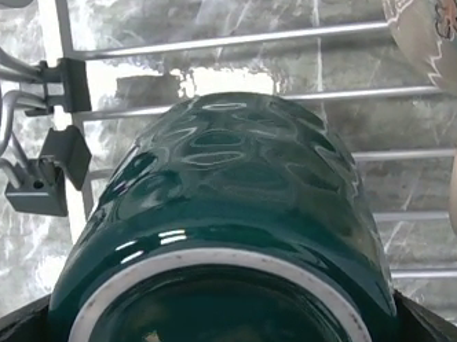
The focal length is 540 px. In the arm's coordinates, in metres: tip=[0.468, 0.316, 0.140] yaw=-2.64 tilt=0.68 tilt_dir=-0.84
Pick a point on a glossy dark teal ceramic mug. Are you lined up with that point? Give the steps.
Glossy dark teal ceramic mug: pixel (225, 323)
Going straight down, the gripper lands at: (226, 308)
Error right in the picture ≈ 0.006 m
Error up in the picture ≈ 0.007 m (measured parallel to the ground, though from here the point appears below the landing spot)
Picture right, in the arm's axes = (cos(yaw), sin(yaw)) = (cos(-2.64), sin(-2.64)) = (-0.877, -0.481)
Picture up, in the arm's axes = (-sin(yaw), cos(yaw)) = (0.481, -0.877)
Move = error right · picture right + error up · picture up = 0.006 · (-0.877, -0.481) + 0.007 · (0.481, -0.877) = (-0.002, -0.009) m
Target = tip + move = (0.468, 0.316) + (-0.002, -0.009) = (0.466, 0.307) m
Length of the move = √((-0.002)² + (-0.009)²) = 0.009 m
Lined up (within 0.02 m)? 0.009 < 0.02, so yes
